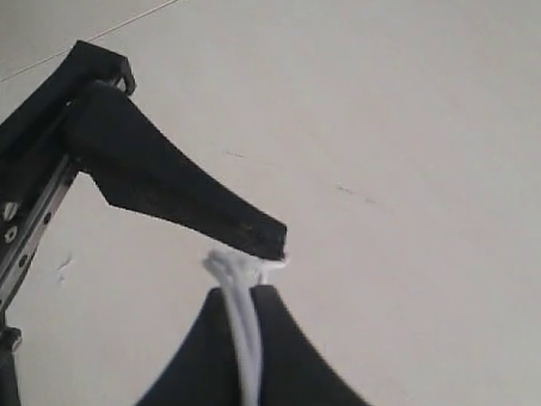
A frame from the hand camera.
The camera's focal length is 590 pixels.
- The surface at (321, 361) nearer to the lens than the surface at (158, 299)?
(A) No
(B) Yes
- B
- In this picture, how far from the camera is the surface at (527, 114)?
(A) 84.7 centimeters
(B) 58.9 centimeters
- B
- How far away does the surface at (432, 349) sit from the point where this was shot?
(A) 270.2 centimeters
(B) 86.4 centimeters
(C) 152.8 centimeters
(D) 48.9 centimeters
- D
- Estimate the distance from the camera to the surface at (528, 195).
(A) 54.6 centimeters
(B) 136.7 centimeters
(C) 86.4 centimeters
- A
